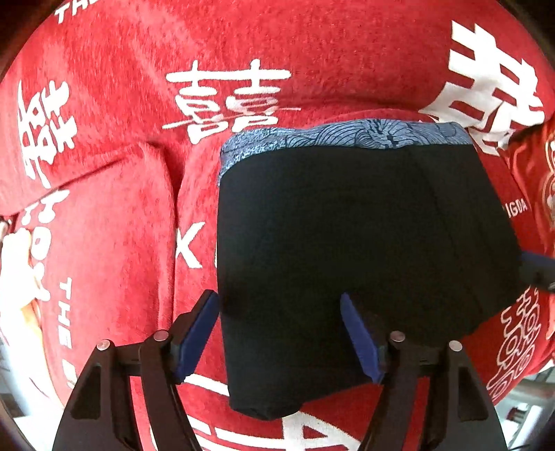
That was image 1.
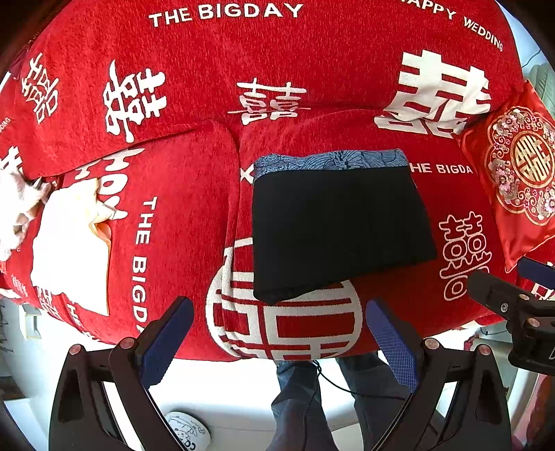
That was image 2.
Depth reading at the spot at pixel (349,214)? 27.8 centimetres.
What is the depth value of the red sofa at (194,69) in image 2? 32.2 centimetres.
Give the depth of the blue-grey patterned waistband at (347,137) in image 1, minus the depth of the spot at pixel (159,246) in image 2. -20.8 centimetres.
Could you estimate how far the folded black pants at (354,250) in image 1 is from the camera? 11.8 centimetres.
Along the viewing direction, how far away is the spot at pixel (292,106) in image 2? 44.0 centimetres.
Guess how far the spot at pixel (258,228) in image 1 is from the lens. 12.5 centimetres.
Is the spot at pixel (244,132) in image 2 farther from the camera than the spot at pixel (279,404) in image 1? Yep.
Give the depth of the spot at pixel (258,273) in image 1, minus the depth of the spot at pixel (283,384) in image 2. -41.1 centimetres.
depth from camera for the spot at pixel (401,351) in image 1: 6.1 centimetres.
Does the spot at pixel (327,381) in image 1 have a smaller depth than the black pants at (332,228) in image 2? Yep.
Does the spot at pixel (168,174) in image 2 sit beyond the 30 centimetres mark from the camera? Yep.
